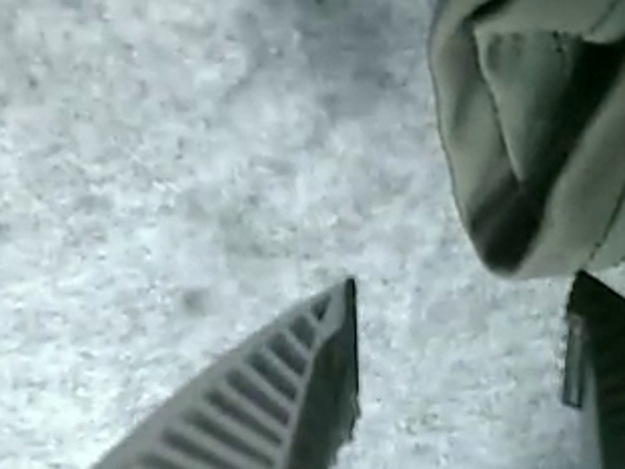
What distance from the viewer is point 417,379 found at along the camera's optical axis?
0.184 meters

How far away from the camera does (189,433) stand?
0.329ft

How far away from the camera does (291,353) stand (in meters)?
0.112

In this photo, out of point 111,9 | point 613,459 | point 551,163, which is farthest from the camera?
point 551,163

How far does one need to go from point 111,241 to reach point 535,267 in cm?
6.8

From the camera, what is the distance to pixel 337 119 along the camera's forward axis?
0.133 meters

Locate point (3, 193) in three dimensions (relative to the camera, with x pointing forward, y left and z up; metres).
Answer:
(0.142, 0.045, 0.006)

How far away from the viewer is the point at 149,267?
156mm

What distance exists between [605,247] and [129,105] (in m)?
0.078

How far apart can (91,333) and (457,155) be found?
2.92 inches

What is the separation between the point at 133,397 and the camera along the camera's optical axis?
0.185 metres

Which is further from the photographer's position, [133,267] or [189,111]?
[133,267]

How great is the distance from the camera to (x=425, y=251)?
156 mm

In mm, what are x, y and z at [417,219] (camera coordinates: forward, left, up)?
(150, -17, 2)

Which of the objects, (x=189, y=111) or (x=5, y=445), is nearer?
(x=189, y=111)

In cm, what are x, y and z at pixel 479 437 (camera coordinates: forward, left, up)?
(20.0, -3.7, -4.5)

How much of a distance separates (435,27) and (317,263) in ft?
0.168

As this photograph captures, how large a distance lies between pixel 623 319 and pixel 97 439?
120mm

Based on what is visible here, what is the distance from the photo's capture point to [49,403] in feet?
0.605

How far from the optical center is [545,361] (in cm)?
18.3

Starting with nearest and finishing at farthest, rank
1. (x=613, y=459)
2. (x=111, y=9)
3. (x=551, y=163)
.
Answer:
(x=613, y=459)
(x=111, y=9)
(x=551, y=163)

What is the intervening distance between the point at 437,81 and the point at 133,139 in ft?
0.147

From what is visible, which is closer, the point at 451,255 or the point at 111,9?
the point at 111,9
